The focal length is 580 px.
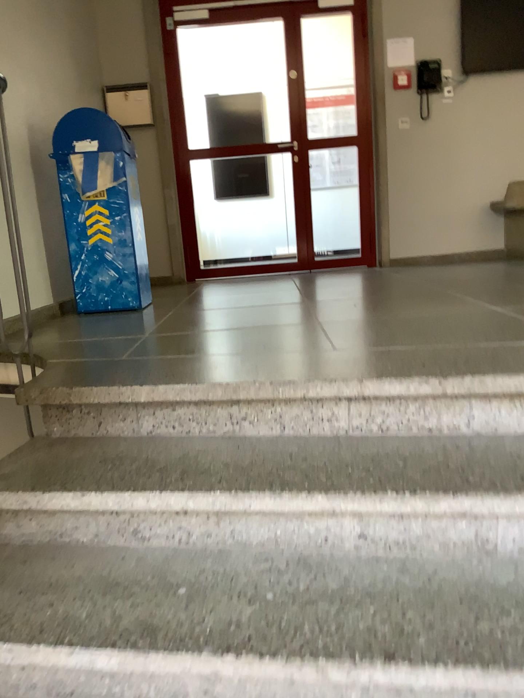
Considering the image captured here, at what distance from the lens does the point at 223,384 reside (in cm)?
156

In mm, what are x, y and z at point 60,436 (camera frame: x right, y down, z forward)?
(-591, 279, 1701)

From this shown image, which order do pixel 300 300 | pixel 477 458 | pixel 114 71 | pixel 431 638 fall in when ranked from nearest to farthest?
pixel 431 638
pixel 477 458
pixel 300 300
pixel 114 71

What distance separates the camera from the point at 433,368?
154 centimetres

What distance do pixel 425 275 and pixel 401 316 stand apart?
5.01 feet

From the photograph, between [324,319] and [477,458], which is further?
[324,319]

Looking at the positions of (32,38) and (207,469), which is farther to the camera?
(32,38)

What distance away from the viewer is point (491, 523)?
123 centimetres

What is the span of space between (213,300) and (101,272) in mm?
632

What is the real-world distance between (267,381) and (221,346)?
0.52 meters

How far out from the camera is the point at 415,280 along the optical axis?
11.3 ft

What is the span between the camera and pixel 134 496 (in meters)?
1.34

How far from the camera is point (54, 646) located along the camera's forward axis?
3.66 ft

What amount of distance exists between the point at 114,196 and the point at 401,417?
222 centimetres

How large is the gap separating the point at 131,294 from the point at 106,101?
2378 mm

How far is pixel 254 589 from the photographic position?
3.92 ft

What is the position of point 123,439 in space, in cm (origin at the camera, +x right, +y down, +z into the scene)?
(-39, 28, 165)

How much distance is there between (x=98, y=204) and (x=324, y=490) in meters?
2.38

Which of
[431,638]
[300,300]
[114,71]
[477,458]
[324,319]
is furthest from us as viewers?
[114,71]

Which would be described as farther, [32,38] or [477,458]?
[32,38]

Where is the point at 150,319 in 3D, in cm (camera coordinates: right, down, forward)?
(-55, -11, 286)

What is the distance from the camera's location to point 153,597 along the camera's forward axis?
120cm

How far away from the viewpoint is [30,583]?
4.20 feet
